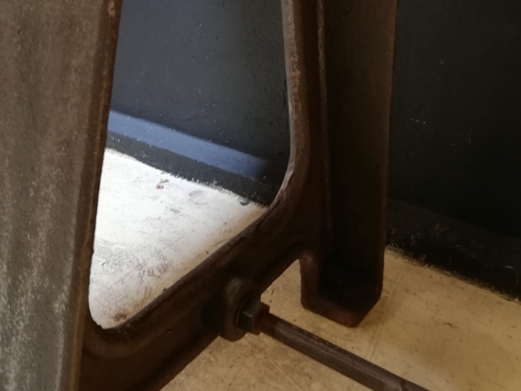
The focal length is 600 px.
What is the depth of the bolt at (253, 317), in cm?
62.9
